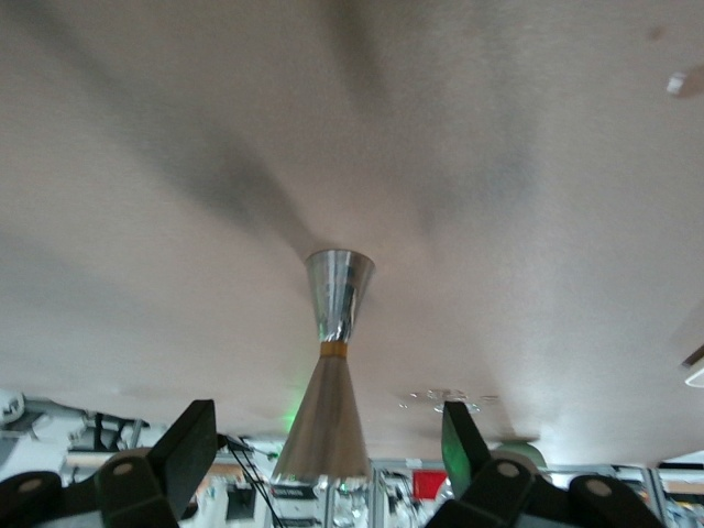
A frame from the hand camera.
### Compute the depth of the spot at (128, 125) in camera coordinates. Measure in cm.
15.6

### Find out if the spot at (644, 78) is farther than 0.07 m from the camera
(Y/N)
Y

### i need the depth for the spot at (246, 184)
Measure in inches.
7.2

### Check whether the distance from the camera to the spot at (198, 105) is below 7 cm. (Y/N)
N

